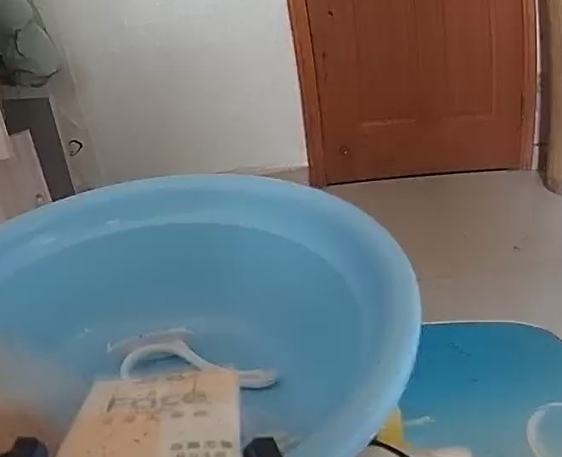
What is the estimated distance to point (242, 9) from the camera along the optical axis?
1449 millimetres

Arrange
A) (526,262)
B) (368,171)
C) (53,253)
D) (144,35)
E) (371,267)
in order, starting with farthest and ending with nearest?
(368,171) → (144,35) → (526,262) → (53,253) → (371,267)

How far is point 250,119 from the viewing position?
1.613 metres

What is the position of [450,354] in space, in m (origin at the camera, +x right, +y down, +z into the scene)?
(0.103, 0.070, 0.293)

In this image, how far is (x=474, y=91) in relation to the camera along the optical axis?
165.8 centimetres

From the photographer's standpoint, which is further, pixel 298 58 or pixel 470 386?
pixel 298 58

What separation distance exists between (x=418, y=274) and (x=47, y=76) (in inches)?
40.77

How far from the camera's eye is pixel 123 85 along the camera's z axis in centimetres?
148.9

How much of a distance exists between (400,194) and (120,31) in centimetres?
99.3

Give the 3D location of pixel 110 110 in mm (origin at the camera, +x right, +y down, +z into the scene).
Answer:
(-505, -377, 1520)

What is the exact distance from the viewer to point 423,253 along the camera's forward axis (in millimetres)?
1387

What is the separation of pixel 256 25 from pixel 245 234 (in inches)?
52.44

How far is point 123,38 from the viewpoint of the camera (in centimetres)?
142.2

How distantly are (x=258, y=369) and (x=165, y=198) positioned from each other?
4.59 inches

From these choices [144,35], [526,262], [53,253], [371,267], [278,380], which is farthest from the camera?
[144,35]

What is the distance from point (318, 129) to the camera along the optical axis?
1.658 metres

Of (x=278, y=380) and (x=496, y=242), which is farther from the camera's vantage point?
(x=496, y=242)

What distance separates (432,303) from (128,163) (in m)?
1.014

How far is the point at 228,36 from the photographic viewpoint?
147.8cm

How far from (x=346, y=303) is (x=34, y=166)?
3.086ft

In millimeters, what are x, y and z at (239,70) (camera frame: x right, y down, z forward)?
(-106, -479, 1536)

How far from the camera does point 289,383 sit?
25.0 centimetres
